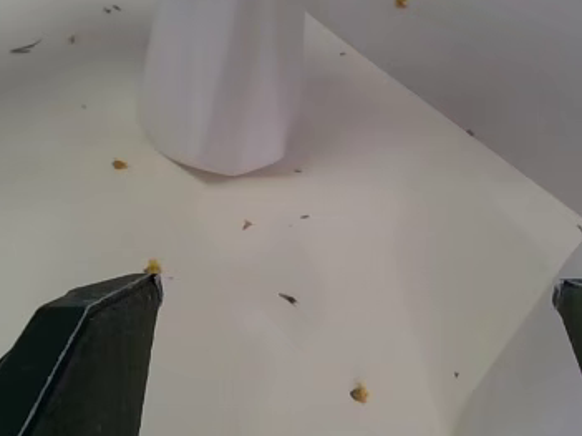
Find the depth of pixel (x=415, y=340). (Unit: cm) 27.9 centimeters.
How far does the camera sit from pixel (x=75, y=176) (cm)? 30.5 centimeters.
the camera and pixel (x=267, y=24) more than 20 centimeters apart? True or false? True.
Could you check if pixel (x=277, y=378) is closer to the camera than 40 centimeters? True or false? True.
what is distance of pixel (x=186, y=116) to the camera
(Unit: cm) 29.8 centimeters.
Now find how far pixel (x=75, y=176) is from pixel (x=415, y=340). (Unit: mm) 170 millimeters.
